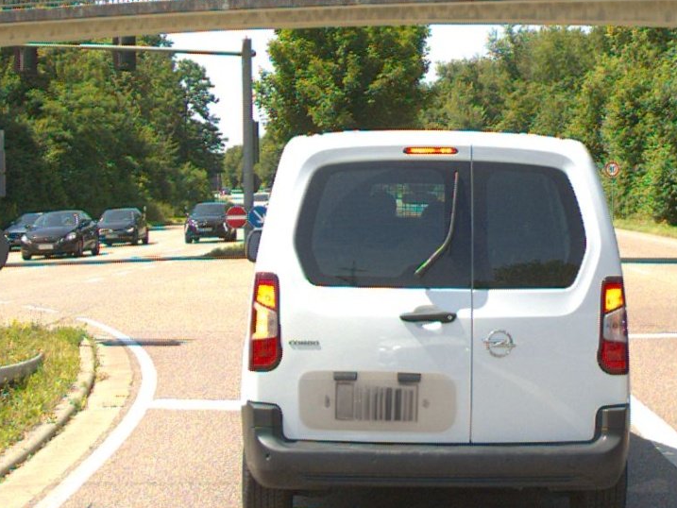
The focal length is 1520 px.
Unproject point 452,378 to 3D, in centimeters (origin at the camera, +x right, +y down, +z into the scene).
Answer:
(50, 51, 662)

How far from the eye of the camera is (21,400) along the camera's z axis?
1075 centimetres

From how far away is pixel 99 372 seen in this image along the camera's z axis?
13.4 meters

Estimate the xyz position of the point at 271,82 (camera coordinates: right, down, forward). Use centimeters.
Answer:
(-211, -517, 4841)

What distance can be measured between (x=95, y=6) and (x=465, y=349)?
37732mm

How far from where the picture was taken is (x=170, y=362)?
14557 millimetres

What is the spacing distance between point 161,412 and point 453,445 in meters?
4.76

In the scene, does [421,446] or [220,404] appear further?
[220,404]

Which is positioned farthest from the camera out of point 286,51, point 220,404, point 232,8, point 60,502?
point 286,51

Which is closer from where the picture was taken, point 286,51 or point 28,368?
point 28,368

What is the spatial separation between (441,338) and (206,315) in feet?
45.6

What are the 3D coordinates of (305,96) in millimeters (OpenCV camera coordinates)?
(-1029, -4752, 48300)

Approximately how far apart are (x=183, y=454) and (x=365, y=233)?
2.00 meters

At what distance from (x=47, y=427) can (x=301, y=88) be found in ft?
127

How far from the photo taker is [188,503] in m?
7.79

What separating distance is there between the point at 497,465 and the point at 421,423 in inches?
14.3

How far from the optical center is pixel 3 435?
9327 mm

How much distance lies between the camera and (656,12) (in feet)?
117

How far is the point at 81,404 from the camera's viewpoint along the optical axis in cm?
1118

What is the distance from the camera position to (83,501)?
7877 millimetres

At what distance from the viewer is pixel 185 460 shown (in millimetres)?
9075

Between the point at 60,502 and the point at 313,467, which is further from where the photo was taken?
the point at 60,502

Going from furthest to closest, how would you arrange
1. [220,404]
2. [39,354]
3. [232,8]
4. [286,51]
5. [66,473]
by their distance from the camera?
[286,51], [232,8], [39,354], [220,404], [66,473]
